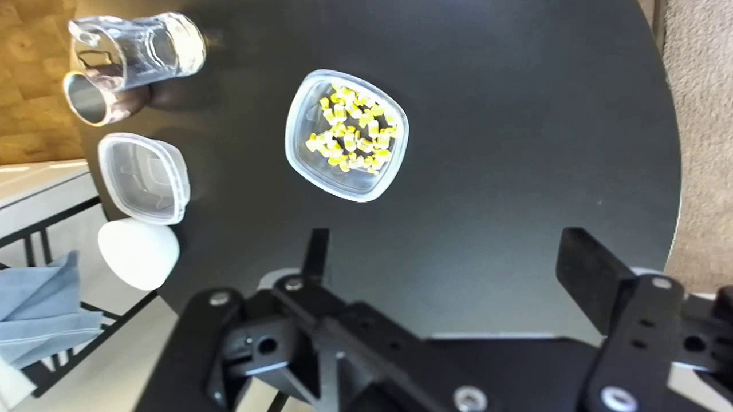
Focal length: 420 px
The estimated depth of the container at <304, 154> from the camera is 684 millimetres.
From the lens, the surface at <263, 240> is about 828 millimetres away.
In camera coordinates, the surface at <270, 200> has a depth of 776 millimetres.
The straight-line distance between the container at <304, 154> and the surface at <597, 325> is 590 millimetres.
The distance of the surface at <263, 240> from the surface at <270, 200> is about 96 millimetres.
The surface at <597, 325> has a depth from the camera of 136 millimetres.
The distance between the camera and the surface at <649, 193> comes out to 545 millimetres.
